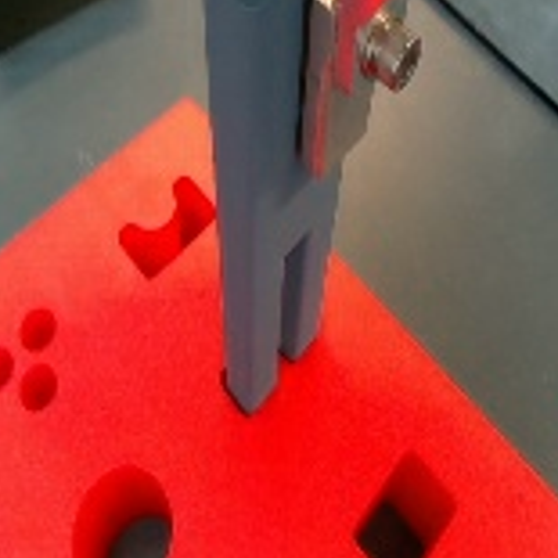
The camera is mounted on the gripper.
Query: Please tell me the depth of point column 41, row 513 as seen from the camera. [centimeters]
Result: 20.4 centimeters
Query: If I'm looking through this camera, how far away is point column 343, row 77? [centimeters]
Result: 12.6 centimeters
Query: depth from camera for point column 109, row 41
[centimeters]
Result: 38.0 centimeters
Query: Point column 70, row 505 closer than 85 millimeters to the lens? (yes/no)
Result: no
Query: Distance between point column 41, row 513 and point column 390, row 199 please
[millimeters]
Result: 220 millimeters
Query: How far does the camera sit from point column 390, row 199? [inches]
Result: 13.1 inches
